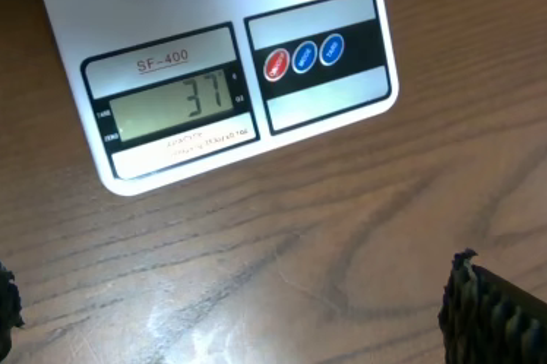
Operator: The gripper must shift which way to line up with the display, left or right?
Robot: left
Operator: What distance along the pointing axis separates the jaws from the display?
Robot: about 4.8 in
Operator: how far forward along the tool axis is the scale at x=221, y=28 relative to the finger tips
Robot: about 5.4 in
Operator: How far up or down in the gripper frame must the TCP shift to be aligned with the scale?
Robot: up by 0.7 in
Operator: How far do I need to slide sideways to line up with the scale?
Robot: left by 0.2 in
